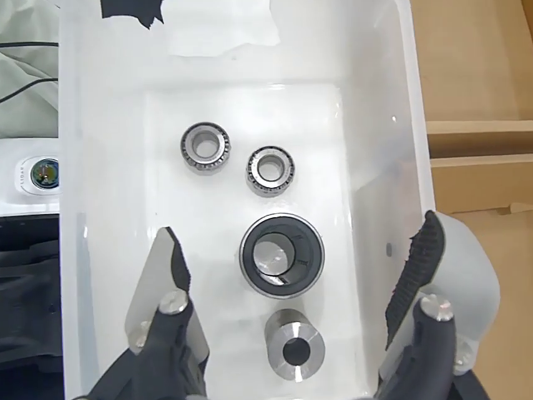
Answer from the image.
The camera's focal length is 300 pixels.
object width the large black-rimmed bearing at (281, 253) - 5 centimetres
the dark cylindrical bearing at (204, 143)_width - 4 centimetres
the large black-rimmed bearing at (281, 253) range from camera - 24 centimetres
